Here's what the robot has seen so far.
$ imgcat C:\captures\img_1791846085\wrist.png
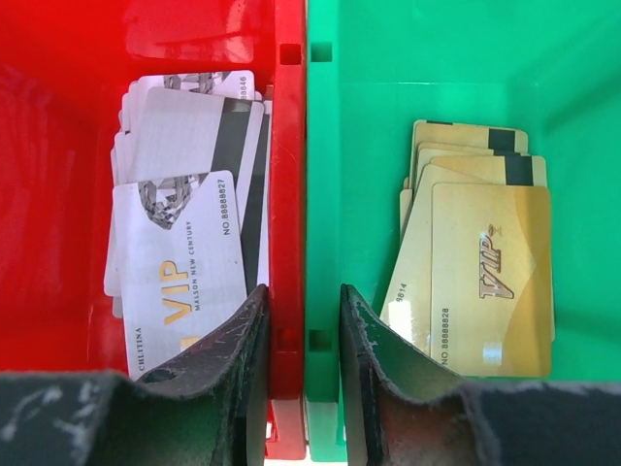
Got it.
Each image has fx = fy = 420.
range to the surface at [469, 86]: 0.211 m
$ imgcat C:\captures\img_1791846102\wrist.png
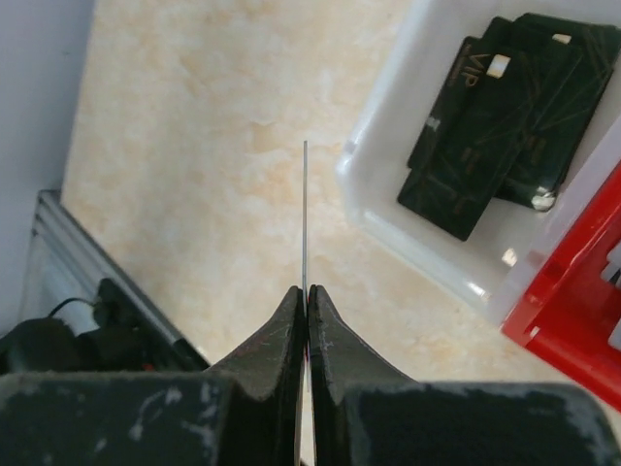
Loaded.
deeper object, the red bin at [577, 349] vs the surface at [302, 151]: The surface at [302, 151]
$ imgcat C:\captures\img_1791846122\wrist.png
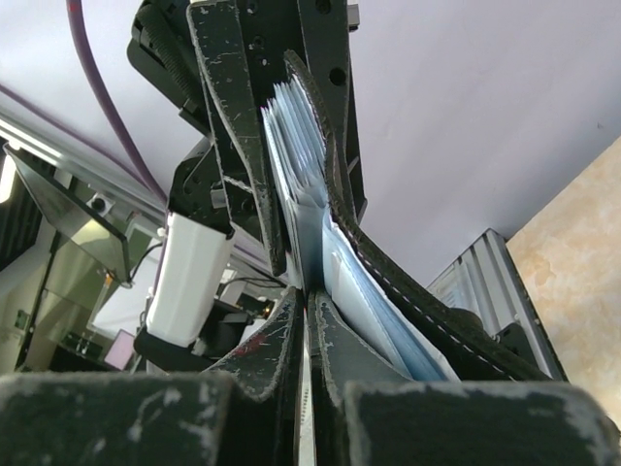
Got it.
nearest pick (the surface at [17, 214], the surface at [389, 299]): The surface at [389, 299]
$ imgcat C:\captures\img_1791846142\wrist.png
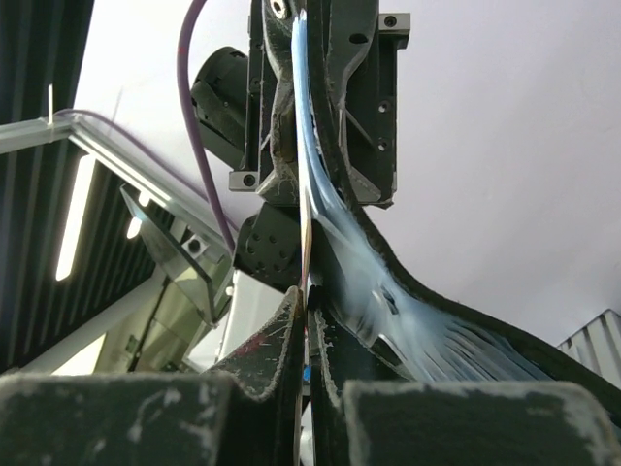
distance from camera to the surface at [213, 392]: 0.033 m
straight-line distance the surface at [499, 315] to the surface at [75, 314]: 4.225 m
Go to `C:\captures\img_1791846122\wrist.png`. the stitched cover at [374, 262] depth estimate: 0.105 m
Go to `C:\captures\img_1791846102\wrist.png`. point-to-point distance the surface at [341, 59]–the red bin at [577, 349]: 0.253 m
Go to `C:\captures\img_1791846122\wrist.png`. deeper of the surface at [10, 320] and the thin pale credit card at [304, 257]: The surface at [10, 320]
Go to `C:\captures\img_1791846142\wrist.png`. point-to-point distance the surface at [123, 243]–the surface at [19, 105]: 2.085 m
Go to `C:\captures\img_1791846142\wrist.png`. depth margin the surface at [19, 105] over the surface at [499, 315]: 1.443 m
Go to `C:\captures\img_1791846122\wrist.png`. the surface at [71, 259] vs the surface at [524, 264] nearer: The surface at [524, 264]
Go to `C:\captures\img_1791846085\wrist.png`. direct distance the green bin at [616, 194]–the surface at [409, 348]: 0.125 m
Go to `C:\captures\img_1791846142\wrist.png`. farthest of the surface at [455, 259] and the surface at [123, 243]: The surface at [123, 243]
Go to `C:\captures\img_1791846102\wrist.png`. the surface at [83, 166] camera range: 0.570 m
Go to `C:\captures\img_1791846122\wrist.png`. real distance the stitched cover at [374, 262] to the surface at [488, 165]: 0.598 m
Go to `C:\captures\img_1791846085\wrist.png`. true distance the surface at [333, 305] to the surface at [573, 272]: 0.124 m
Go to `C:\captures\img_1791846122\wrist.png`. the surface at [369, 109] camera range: 0.614 m
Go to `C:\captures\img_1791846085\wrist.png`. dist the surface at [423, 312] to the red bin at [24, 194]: 0.172 m
